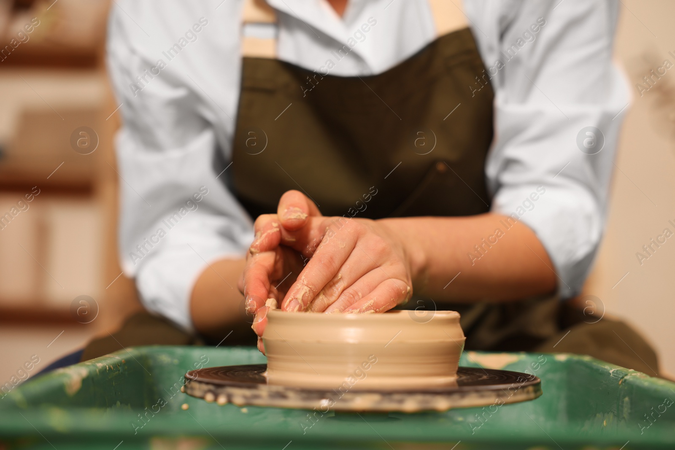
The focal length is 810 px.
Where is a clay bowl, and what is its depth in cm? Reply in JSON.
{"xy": [363, 350], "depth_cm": 72.6}
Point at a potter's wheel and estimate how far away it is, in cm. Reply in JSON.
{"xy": [360, 399], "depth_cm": 65.5}
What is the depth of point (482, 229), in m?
1.04
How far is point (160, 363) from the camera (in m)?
0.89
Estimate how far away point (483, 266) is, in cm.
102.2
